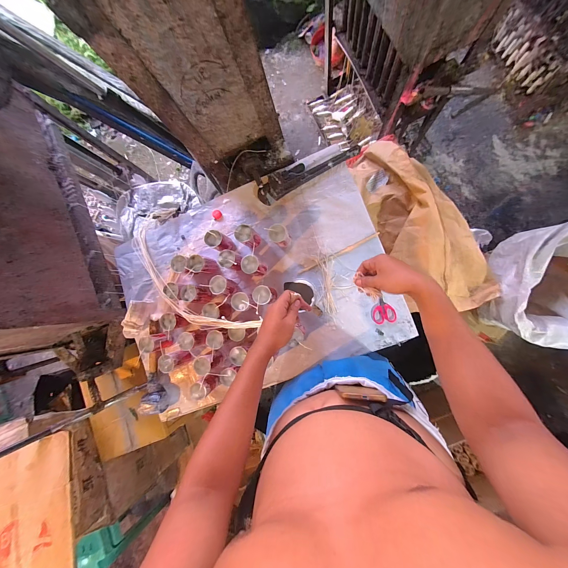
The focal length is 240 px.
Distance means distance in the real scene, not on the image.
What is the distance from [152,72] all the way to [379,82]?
34.58 inches

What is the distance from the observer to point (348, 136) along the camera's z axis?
1287mm

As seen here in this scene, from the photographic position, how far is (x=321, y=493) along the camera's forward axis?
26.5 cm

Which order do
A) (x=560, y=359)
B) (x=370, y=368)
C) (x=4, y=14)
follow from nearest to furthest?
(x=370, y=368), (x=4, y=14), (x=560, y=359)

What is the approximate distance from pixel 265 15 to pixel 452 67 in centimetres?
150.0

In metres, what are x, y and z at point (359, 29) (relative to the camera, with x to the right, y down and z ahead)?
(0.289, -0.971, 0.909)

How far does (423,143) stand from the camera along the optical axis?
1268 mm

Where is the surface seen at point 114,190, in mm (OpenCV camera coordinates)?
(-926, -512, 1299)

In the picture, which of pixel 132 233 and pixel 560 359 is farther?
pixel 560 359

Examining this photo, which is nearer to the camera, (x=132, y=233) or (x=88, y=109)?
(x=132, y=233)

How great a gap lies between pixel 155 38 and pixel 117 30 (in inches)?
2.13

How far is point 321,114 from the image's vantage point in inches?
50.99

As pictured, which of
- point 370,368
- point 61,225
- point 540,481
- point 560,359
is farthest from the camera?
point 560,359

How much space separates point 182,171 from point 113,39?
1.248 metres

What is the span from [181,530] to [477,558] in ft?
0.971

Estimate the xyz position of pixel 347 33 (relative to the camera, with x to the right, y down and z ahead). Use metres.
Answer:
(0.262, -1.027, 0.978)

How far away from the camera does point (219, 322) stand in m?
0.653

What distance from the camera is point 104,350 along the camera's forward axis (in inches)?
29.32

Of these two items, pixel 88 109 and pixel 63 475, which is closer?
pixel 63 475

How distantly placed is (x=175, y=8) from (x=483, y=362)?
72.3 centimetres

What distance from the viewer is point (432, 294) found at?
15.89 inches

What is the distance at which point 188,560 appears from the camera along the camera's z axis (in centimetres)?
25.0

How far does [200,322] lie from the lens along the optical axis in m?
0.666
